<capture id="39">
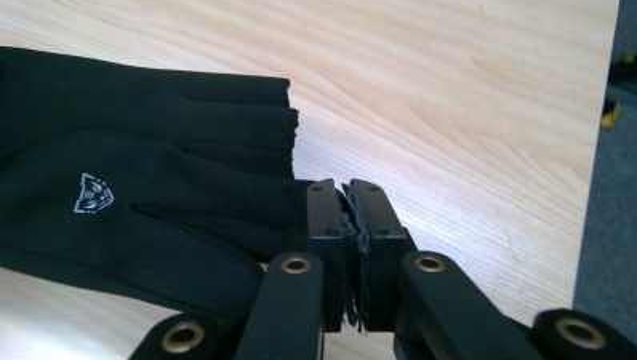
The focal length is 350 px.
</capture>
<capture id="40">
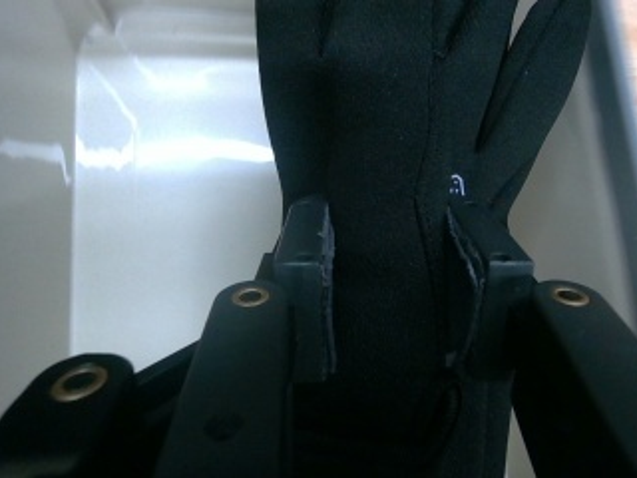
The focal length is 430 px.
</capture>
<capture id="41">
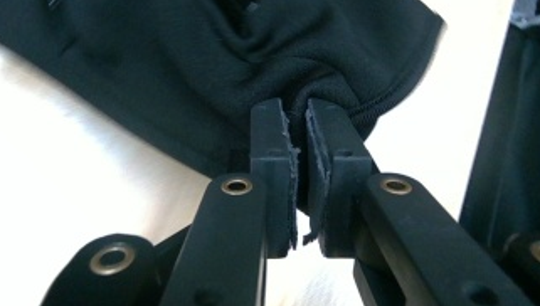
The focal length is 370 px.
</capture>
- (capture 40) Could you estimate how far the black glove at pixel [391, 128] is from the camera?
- Roughly 8.7 centimeters.
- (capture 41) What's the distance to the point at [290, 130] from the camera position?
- Roughly 11.3 centimeters.
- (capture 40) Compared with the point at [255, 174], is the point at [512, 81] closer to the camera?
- Yes.
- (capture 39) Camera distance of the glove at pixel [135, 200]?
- Roughly 17.1 centimeters.
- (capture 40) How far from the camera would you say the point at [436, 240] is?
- Roughly 8.7 centimeters.
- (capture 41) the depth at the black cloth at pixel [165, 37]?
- Roughly 12.5 centimeters.
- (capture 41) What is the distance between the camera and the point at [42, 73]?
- Roughly 13.5 centimeters.
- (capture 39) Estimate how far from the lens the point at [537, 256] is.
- Roughly 17.1 centimeters.
